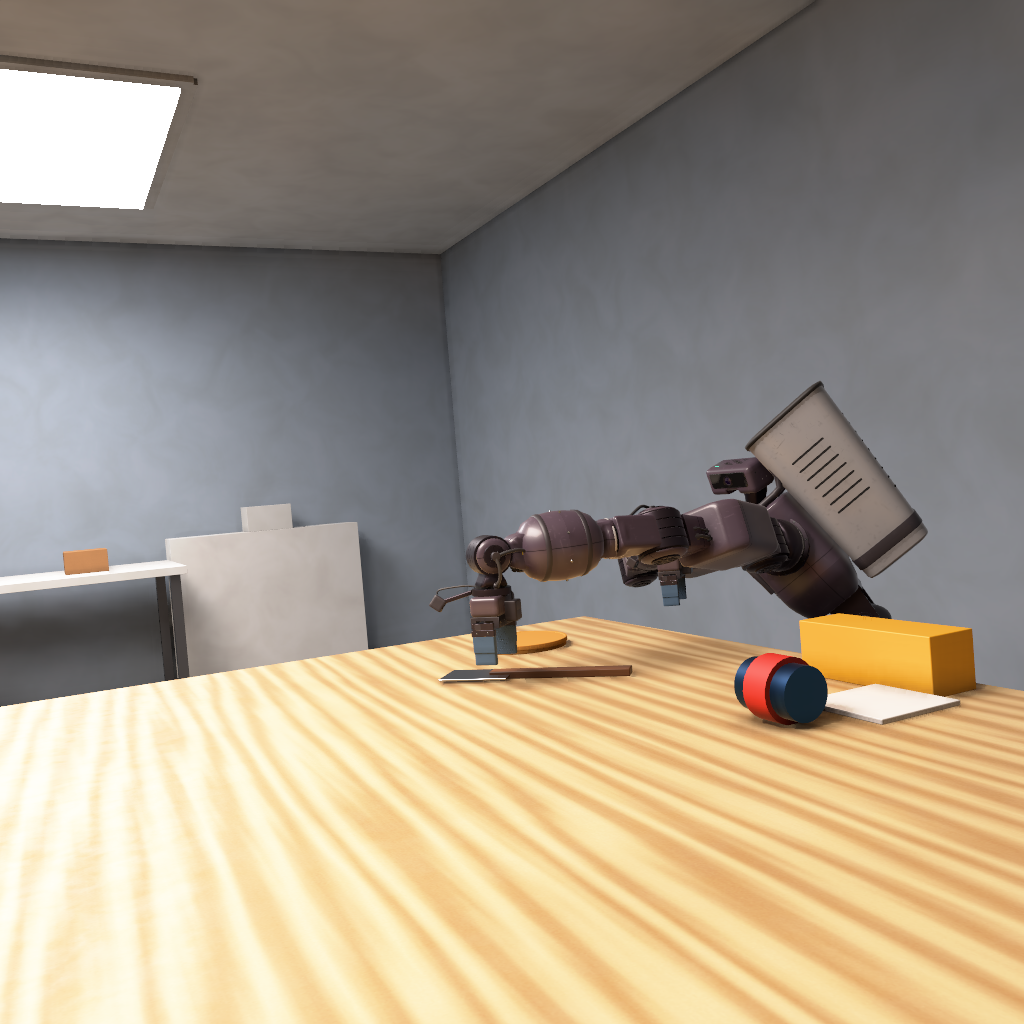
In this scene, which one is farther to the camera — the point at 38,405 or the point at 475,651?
the point at 38,405

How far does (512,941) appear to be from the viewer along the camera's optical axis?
0.74m

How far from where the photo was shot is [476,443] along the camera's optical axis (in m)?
7.56

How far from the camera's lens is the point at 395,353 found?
770.5 centimetres

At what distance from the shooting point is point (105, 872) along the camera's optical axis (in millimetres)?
953

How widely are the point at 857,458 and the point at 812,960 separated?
1.58m

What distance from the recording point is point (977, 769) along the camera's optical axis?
41.20 inches

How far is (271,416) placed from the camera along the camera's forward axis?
7260 mm

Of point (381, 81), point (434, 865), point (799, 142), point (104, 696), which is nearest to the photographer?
point (434, 865)

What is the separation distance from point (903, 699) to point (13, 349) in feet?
21.76

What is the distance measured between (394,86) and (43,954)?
4.49 m

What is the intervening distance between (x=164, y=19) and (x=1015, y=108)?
3202 millimetres

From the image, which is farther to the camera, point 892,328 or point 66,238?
point 66,238

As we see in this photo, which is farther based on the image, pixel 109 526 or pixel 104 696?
pixel 109 526

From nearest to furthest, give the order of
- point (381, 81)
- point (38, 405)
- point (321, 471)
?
point (381, 81) < point (38, 405) < point (321, 471)

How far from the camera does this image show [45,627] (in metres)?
6.56

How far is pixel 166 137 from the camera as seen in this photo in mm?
4893

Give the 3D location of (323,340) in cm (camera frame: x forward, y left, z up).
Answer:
(744.5, 146.9, 133.7)

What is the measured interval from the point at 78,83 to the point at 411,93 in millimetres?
1498

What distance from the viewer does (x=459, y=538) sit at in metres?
7.93

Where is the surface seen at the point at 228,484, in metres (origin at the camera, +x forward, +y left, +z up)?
(7.114, 2.112, 0.205)

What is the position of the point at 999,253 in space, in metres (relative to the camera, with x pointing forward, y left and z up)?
(3.404, -1.738, 0.921)

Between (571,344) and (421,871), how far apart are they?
5436 millimetres
